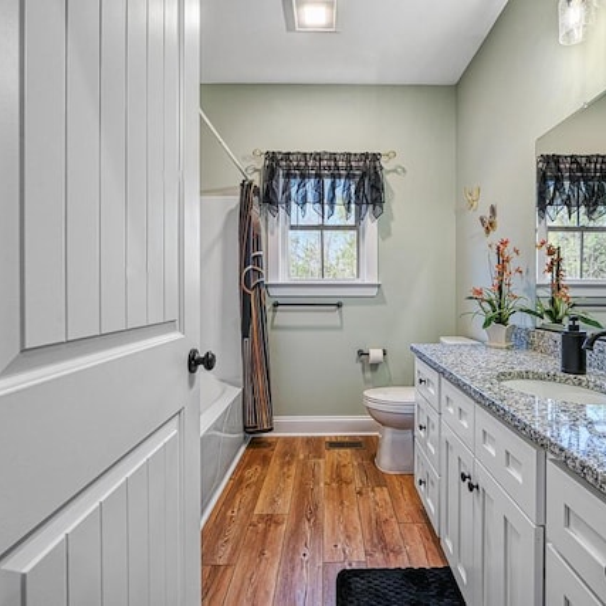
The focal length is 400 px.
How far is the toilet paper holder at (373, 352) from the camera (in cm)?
306.8
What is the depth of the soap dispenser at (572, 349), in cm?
144.4
